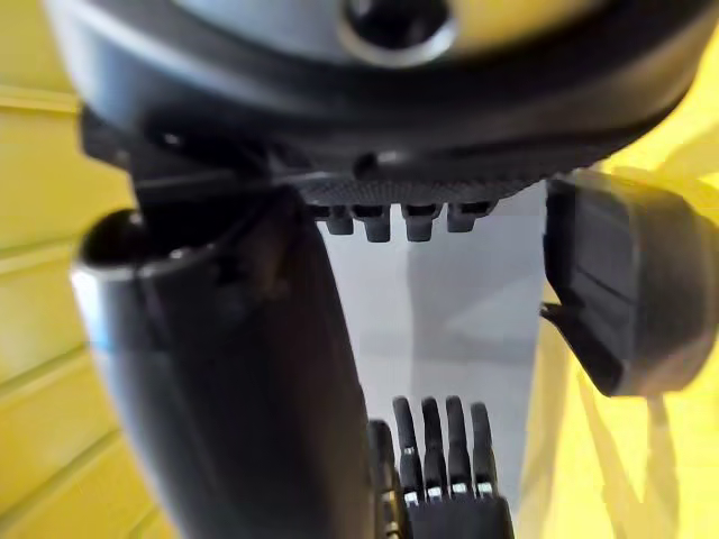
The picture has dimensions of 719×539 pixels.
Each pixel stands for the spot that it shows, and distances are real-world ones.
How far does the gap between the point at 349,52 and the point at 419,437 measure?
1.096 feet

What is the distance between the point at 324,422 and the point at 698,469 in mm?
211

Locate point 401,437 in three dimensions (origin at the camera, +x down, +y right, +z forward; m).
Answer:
(0.144, 0.031, 0.302)

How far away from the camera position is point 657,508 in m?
0.190

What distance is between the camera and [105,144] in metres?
0.051

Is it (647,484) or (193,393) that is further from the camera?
(647,484)

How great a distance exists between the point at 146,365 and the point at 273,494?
0.110ft

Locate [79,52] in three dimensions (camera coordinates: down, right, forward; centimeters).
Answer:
(-2.9, -3.8, 4.3)

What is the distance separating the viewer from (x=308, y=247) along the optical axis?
65 millimetres

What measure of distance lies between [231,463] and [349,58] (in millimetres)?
65

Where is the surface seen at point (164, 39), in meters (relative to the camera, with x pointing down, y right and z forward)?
(-0.031, -0.026, 0.044)

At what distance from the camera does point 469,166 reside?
6.2cm

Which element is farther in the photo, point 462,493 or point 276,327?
point 462,493

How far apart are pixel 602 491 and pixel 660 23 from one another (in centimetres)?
31.6

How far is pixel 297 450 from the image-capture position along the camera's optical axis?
0.061 metres

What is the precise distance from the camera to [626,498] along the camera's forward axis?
8.69 inches

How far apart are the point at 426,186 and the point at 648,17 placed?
41 millimetres

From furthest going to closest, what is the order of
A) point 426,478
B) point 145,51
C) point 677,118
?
1. point 426,478
2. point 677,118
3. point 145,51

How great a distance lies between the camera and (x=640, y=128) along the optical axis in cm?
6.0

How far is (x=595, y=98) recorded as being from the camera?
0.052 m

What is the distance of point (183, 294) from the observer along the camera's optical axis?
4.6 cm

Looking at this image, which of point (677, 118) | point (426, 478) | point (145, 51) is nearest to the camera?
point (145, 51)

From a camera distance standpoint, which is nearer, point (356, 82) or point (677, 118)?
point (356, 82)
